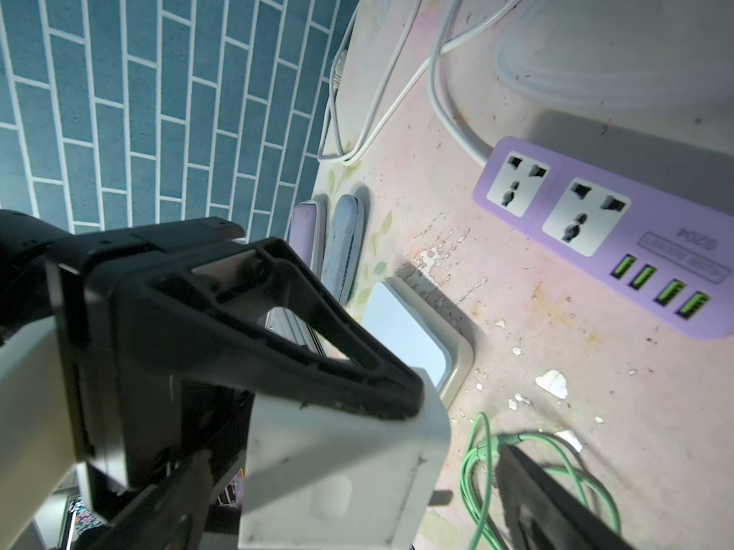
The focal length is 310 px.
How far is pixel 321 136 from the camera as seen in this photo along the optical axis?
1.867 feet

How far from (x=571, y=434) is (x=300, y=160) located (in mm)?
579

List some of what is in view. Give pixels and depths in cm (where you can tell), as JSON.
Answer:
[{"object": "white charger block", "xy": [330, 456]}, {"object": "purple power strip", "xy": [617, 237], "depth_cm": 17.7}]

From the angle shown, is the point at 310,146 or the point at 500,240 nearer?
the point at 500,240

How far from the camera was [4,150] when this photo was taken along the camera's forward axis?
408 mm

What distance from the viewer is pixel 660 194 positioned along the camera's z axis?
0.165m

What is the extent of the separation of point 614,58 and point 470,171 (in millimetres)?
111

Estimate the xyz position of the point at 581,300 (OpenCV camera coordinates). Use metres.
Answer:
(0.142, 0.016, 0.217)

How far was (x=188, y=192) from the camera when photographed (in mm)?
551

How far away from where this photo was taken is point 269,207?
2.097 ft

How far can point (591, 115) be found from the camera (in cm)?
21.9

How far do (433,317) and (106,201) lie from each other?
56.0 cm

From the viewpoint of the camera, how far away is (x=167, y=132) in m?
0.490

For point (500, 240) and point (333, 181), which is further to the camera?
point (333, 181)

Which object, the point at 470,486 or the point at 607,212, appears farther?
the point at 470,486

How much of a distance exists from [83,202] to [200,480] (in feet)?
1.970

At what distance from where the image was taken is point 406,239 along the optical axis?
1.182ft

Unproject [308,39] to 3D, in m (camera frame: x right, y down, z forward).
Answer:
(-0.100, -0.366, 0.521)
